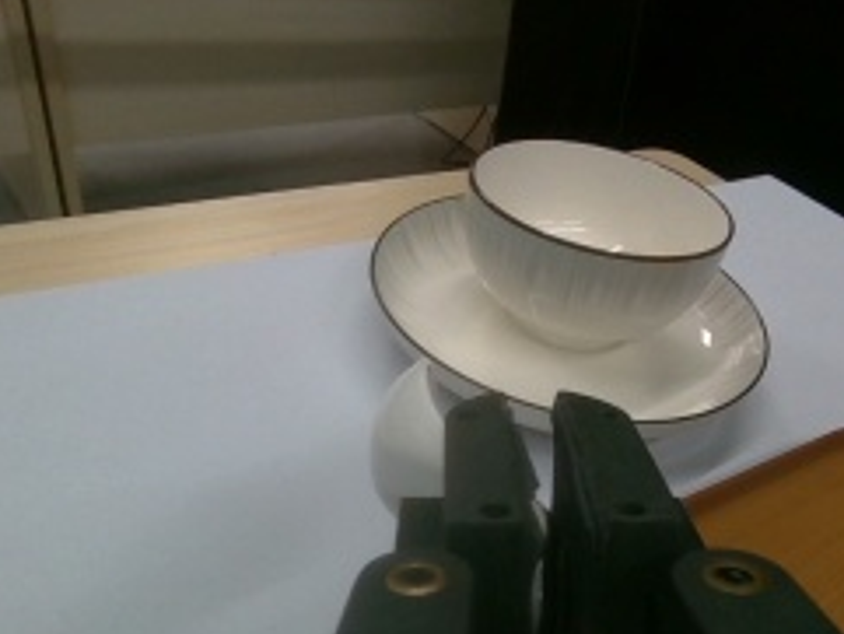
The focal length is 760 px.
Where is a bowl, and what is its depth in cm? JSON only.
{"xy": [642, 260], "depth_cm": 28.1}
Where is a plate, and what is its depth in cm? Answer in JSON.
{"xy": [677, 376], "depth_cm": 34.0}
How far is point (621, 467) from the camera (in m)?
0.088
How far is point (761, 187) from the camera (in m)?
0.550
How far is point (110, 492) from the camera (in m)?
0.254
